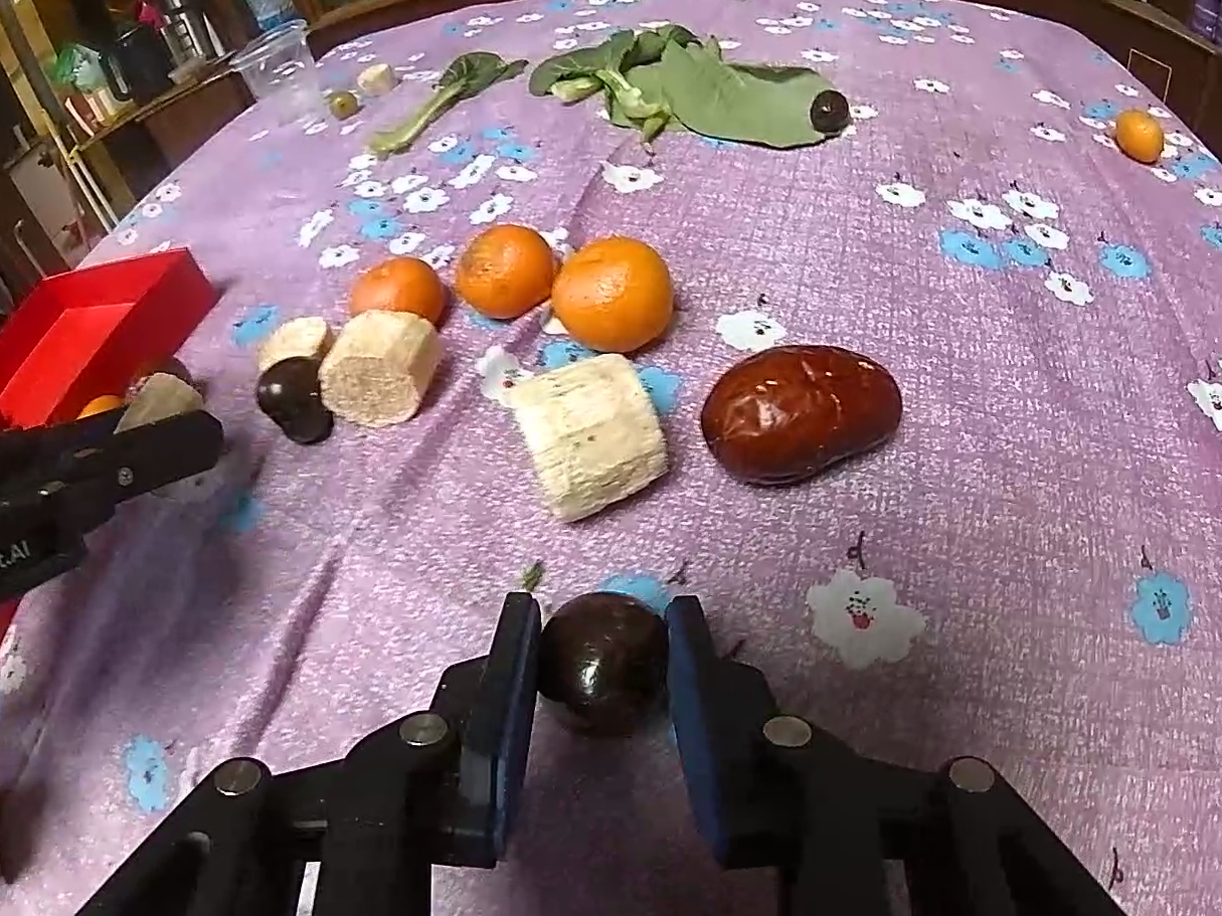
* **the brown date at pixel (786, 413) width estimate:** 3.1 cm
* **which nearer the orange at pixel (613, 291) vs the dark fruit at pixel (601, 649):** the dark fruit
